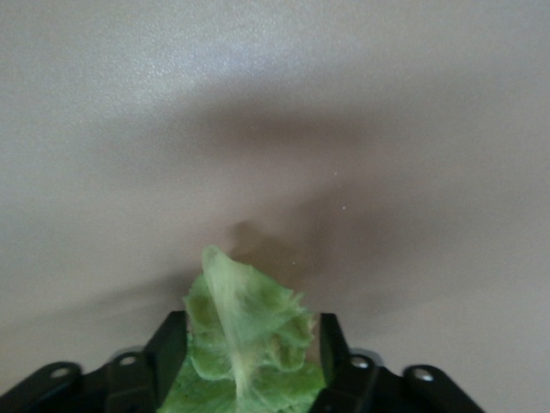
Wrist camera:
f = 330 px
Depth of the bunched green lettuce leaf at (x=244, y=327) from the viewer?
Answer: About 5.5 in from the camera.
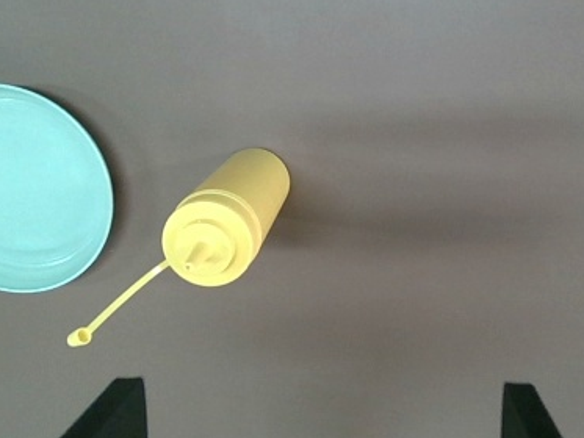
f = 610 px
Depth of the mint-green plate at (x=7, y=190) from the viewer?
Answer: About 23.9 in from the camera.
